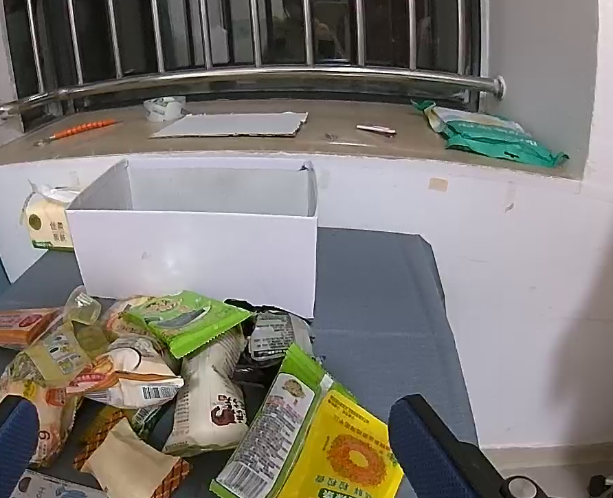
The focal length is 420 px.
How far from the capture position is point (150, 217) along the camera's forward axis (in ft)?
1.344

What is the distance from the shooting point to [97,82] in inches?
39.19

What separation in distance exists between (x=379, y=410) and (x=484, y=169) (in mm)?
426

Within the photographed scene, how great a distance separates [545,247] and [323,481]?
596 millimetres

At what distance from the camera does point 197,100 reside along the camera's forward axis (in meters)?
1.116

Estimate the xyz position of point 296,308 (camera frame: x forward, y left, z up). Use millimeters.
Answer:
(452, 10, -63)

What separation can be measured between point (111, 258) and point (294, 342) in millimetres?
238

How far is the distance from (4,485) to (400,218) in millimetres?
634

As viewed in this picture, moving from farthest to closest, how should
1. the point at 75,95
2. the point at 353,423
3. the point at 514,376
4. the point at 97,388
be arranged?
the point at 75,95, the point at 514,376, the point at 353,423, the point at 97,388

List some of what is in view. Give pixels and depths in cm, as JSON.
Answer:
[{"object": "yellow pack", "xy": [337, 480], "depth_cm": 25.3}, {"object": "green pack", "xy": [276, 430], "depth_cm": 27.0}]

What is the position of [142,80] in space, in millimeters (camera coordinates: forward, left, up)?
(969, 399, 441)

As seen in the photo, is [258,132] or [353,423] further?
[258,132]

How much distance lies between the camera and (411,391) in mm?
366

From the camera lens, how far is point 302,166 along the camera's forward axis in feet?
1.904

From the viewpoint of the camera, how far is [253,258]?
1.393ft

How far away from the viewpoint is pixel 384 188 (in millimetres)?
633

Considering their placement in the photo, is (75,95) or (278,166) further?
(75,95)

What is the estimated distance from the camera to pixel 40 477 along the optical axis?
23.6 cm
